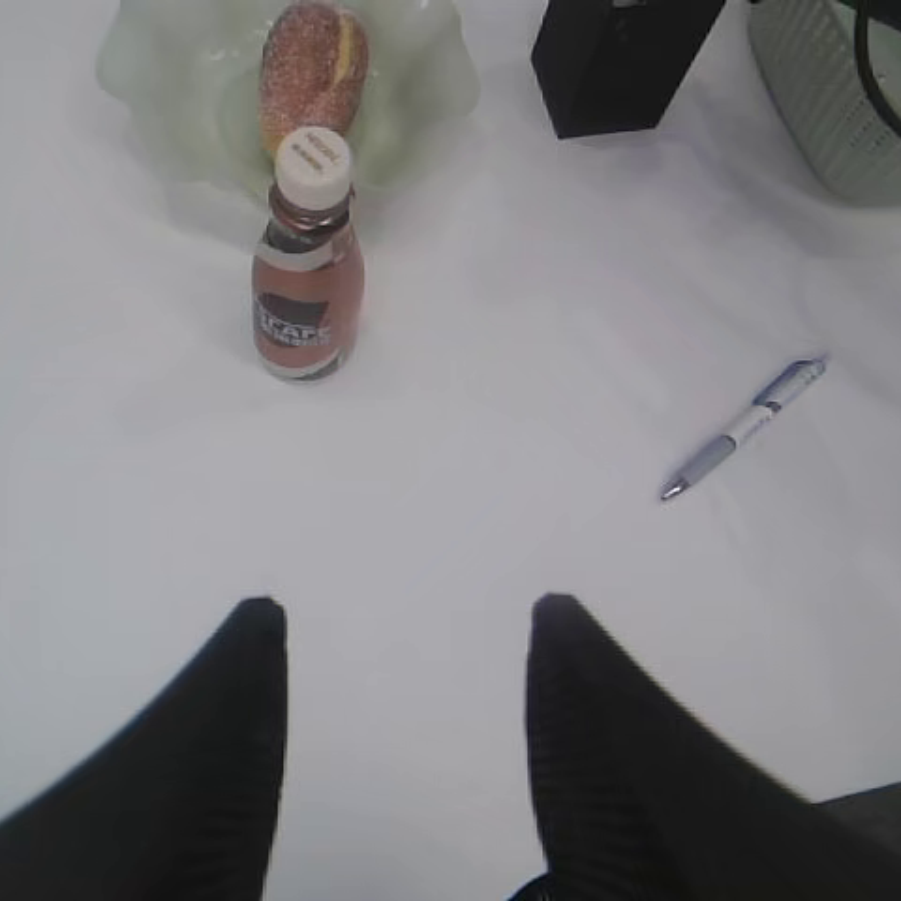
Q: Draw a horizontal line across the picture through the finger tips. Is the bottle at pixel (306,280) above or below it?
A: Above.
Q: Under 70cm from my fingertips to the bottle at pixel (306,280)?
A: Yep.
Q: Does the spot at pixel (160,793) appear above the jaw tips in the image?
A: Nope.
